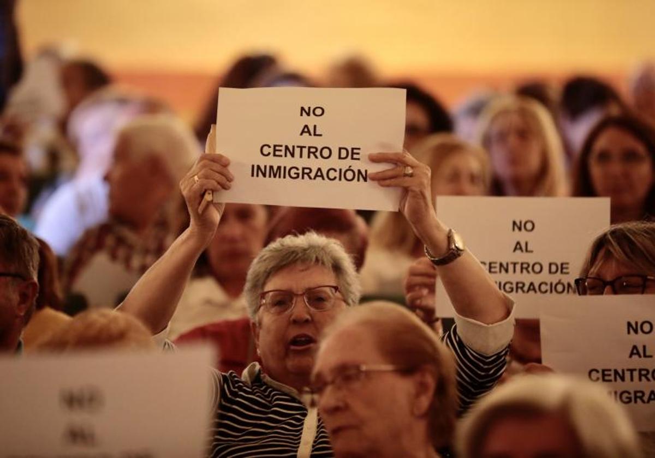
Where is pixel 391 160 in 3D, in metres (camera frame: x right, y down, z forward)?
(0.18, -0.19, 6.74)

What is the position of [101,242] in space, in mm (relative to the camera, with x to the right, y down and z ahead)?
(-1015, 60, 11086)

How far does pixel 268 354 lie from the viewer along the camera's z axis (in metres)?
7.07

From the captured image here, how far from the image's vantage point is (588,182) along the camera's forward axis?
1077 centimetres

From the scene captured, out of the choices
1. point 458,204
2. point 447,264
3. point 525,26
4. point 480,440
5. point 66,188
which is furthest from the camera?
point 525,26

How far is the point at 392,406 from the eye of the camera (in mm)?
5598

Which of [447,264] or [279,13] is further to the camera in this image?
[279,13]

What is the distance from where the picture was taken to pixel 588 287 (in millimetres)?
7027

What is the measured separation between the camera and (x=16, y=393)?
493cm

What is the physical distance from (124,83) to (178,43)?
112cm

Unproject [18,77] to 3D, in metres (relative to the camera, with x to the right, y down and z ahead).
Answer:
(-2.13, -1.04, 16.97)

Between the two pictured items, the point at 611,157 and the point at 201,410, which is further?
the point at 611,157

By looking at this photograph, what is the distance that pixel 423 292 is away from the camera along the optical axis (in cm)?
786

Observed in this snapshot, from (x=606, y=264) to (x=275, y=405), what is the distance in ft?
3.32

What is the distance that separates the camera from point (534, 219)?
794cm

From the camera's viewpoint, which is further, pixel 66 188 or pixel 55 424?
pixel 66 188

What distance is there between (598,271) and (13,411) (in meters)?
2.47

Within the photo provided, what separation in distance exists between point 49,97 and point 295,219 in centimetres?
852

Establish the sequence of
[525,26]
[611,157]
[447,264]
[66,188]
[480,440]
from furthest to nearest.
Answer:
[525,26], [66,188], [611,157], [447,264], [480,440]

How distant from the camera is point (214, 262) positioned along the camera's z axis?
980cm

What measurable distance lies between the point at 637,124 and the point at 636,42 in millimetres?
10818

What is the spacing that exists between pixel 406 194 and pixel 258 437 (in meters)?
0.77

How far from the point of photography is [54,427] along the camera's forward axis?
4.94 m
